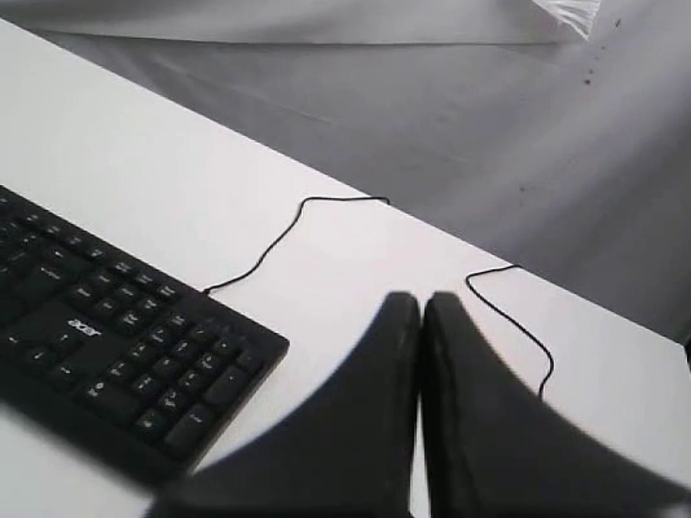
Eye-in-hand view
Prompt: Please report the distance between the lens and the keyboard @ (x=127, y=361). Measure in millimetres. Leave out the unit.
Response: 403

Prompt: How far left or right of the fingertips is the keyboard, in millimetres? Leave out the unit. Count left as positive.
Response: 178

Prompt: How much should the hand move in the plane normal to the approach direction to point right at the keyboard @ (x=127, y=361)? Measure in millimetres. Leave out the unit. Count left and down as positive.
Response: 178, 166

